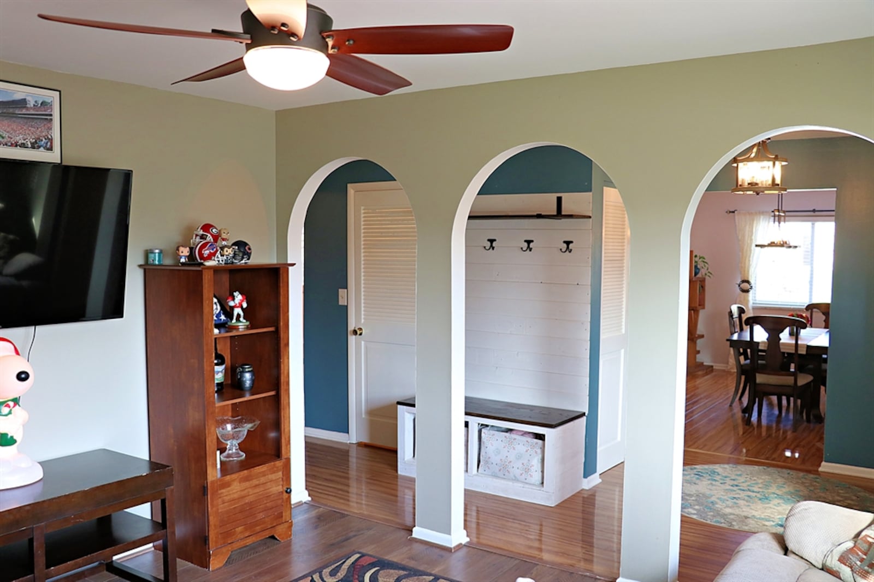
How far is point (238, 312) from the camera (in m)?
3.959
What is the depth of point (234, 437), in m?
3.967
